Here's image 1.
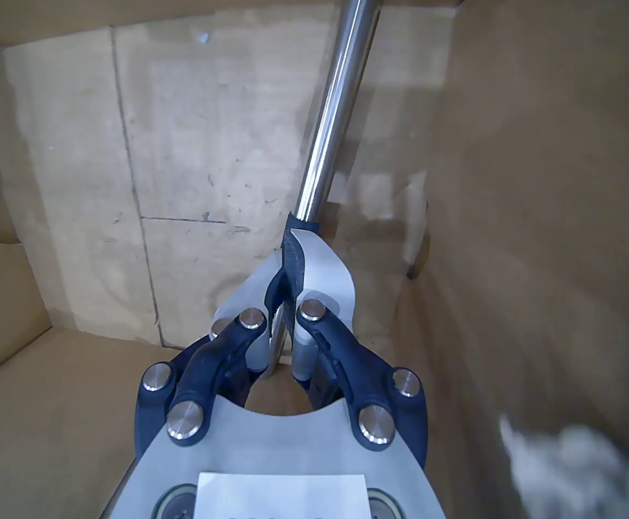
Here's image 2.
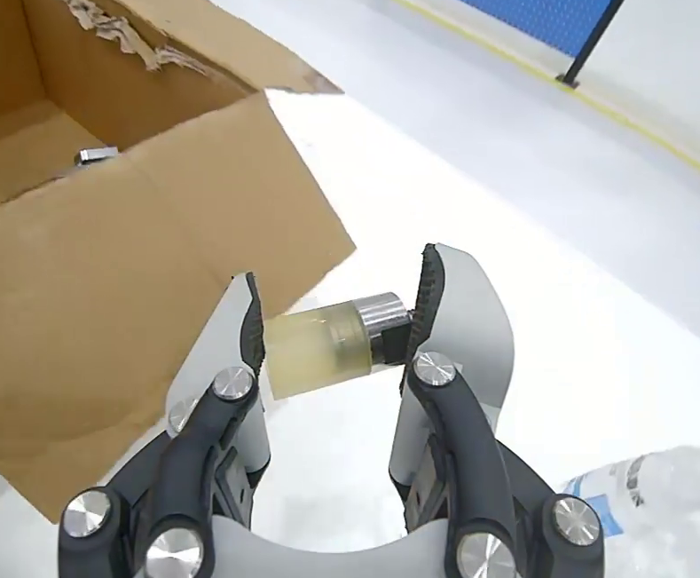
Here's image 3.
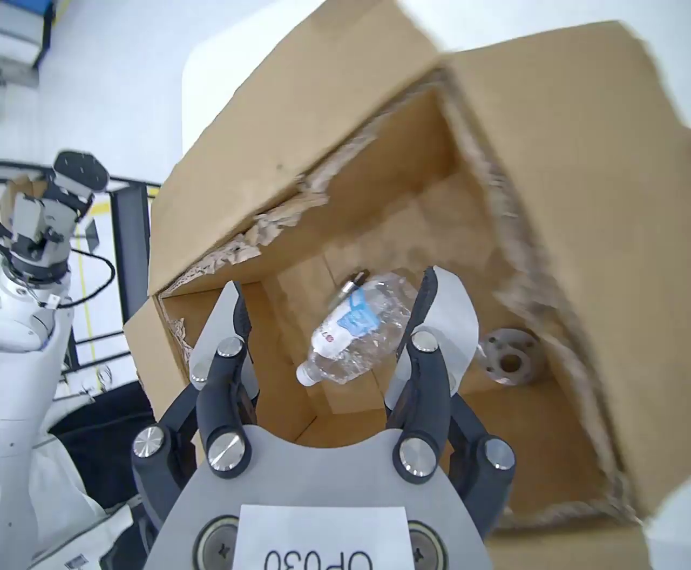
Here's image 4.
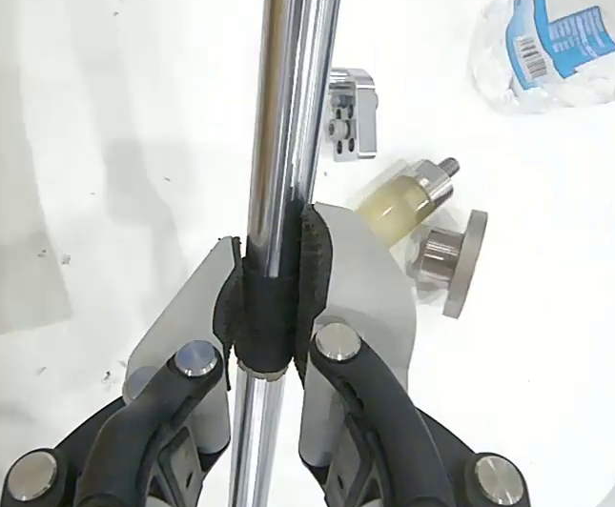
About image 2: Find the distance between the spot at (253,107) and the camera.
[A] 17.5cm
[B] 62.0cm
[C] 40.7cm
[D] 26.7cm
D
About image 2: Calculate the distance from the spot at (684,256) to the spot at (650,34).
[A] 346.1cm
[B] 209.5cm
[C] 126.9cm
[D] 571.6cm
C
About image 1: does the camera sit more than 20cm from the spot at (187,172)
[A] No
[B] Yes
B
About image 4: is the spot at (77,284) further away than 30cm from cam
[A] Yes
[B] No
B
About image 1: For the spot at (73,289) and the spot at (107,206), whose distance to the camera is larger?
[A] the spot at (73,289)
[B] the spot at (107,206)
A
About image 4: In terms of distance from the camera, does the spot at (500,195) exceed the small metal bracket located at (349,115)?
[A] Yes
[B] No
A
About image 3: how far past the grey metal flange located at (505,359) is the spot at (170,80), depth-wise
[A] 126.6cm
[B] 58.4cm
A
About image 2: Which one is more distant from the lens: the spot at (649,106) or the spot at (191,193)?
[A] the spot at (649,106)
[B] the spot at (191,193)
A
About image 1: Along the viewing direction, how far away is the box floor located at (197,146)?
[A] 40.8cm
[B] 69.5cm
A
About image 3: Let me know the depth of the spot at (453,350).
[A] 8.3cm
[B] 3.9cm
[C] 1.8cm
A
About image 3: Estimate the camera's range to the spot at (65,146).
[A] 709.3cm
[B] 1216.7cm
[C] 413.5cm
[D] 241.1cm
D
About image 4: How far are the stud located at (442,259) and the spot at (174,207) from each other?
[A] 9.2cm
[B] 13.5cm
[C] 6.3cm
B
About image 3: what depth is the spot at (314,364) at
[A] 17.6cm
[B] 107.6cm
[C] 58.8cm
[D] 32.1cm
D
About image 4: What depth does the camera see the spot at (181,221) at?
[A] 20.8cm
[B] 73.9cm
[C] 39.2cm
A
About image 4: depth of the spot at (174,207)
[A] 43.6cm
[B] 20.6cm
B
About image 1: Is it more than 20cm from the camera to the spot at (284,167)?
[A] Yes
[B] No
A
